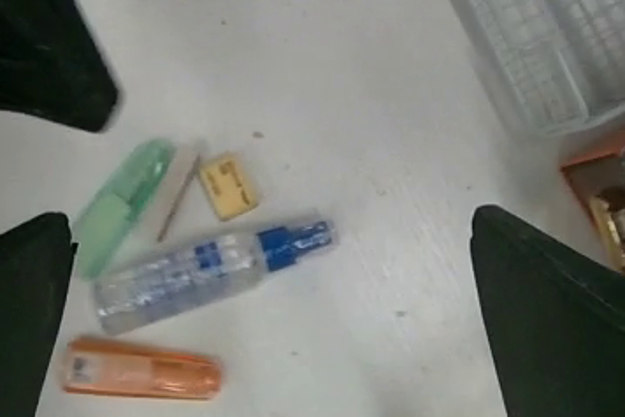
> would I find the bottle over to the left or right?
Left
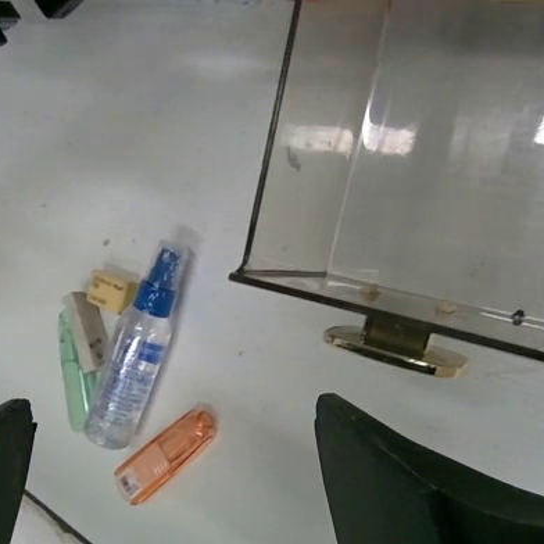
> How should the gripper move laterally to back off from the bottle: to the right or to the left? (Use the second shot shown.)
Right
